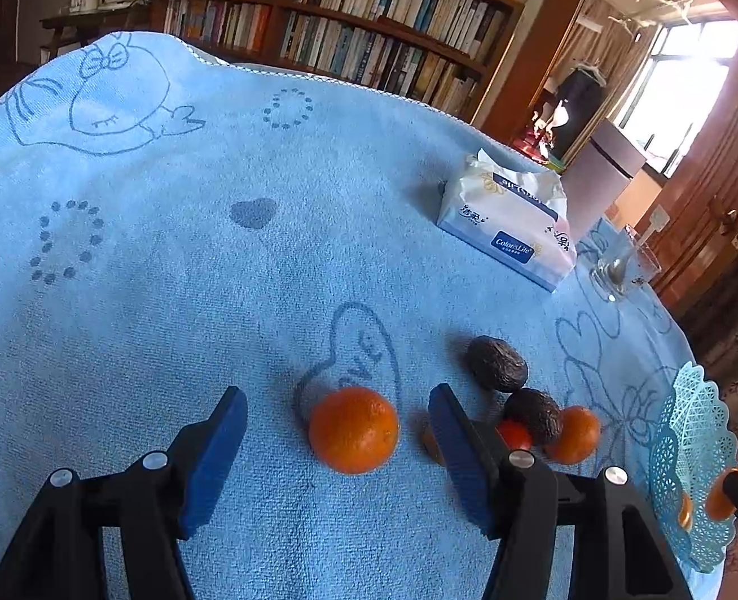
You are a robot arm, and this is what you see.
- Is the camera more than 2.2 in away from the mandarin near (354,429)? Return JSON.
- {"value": true}
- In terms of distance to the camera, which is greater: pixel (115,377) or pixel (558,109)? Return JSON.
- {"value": "pixel (558,109)"}
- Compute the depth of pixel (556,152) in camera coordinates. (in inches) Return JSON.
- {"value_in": 148.2}
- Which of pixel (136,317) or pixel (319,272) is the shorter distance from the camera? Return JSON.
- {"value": "pixel (136,317)"}
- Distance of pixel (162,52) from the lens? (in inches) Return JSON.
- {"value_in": 9.0}
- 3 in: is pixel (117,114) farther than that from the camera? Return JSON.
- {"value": true}
